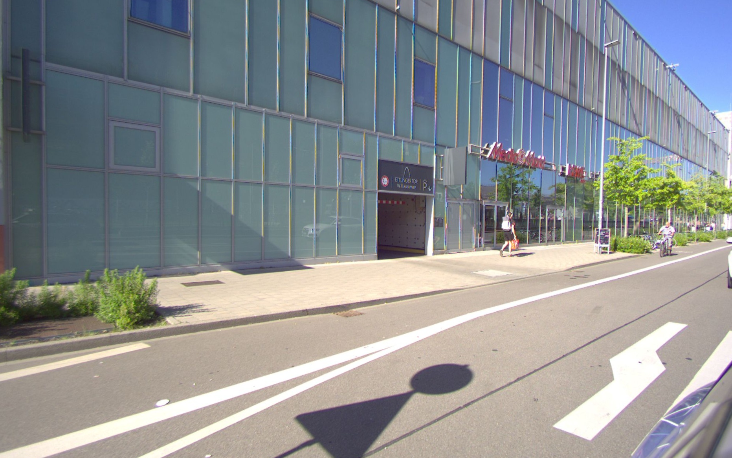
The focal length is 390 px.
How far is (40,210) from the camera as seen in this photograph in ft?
27.1

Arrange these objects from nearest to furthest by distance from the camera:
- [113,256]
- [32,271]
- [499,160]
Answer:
[32,271]
[113,256]
[499,160]

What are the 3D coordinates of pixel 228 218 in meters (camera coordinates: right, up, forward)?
(-3.87, 0.28, 10.91)

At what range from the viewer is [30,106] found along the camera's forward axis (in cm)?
798

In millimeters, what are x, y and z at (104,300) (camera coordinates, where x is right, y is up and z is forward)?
(-3833, -1002, 5670)

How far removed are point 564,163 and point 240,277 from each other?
2231cm

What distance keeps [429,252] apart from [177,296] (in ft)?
37.5

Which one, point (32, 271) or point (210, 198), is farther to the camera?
point (210, 198)

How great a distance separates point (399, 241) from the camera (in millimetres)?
19012

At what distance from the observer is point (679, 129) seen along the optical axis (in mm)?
44062

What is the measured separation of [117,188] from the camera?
915 centimetres

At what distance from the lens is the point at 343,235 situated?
1364 centimetres

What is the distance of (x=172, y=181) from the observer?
390 inches

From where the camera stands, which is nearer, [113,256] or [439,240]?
[113,256]

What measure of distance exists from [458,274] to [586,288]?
3364mm

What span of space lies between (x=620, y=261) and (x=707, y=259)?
4314mm

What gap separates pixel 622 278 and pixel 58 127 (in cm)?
1502

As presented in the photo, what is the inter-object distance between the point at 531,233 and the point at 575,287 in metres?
18.9

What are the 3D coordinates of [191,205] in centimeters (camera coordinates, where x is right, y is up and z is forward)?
(-461, 59, 1025)

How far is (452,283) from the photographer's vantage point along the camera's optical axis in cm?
1033

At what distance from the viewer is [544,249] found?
20.0 m

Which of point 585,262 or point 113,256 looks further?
point 585,262

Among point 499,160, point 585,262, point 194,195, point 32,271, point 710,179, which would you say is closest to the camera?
point 32,271
